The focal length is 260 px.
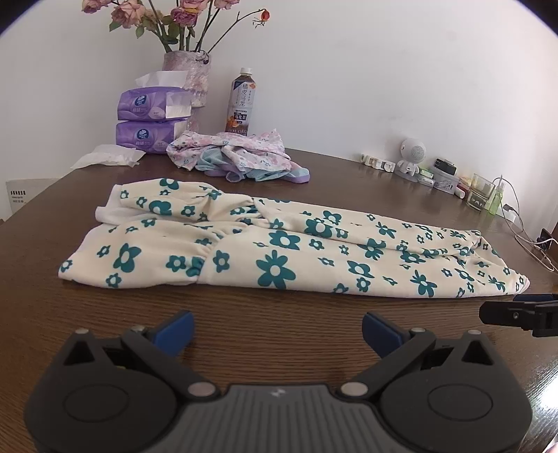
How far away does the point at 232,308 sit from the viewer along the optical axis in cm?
18.3

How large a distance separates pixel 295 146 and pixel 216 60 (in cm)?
34.8

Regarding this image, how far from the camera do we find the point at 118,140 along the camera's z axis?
1.422ft

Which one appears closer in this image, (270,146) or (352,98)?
(270,146)

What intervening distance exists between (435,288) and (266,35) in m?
0.719

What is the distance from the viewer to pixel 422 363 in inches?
2.96

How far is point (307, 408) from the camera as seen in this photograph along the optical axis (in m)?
0.051

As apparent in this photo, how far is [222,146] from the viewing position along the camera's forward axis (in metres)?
0.425

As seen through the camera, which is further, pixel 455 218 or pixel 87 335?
pixel 455 218

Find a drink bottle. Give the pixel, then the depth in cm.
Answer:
(241, 104), 57.9 cm

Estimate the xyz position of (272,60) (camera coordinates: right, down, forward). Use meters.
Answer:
(-0.016, -0.524, 0.567)

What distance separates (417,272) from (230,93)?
614 millimetres

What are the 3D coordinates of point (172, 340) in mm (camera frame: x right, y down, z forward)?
(-50, 41, 109)

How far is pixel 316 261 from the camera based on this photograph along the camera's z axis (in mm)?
215

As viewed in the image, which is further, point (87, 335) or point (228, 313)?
point (228, 313)

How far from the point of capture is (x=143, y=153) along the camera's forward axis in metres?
0.446

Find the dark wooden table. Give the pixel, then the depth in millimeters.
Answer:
(272, 314), 185 millimeters

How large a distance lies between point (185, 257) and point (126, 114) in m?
0.443

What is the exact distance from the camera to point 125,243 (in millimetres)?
182
